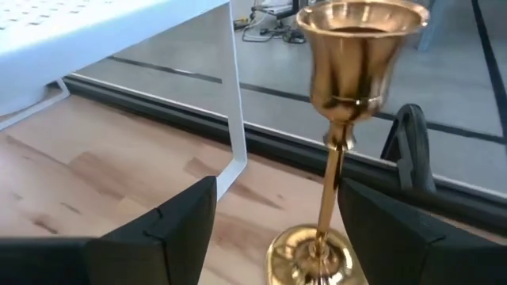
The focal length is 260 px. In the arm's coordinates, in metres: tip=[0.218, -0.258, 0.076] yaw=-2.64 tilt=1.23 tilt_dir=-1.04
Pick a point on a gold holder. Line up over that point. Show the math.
Gold holder: pixel (318, 248)
Spot straight below the gripper: (279, 273)
Offset right in the image ≈ 0.023 m
Offset up in the image ≈ 0.003 m
Image right, in the arm's axes = (cos(yaw), sin(yaw)) = (cos(-2.64), sin(-2.64)) = (-0.877, -0.481)
Image up, in the arm's axes = (-sin(yaw), cos(yaw)) = (0.481, -0.877)
Move = offset right × image right + offset up × image up = 0.023 × (-0.877, -0.481) + 0.003 × (0.481, -0.877) = (-0.019, -0.014) m
Target = tip + move = (0.218, -0.258) + (-0.019, -0.014) = (0.199, -0.272) m
Distance to move = √((-0.019)² + (-0.014)²) = 0.024 m
Already lined up (within 0.02 m)? 0.024 ≥ 0.02, so no
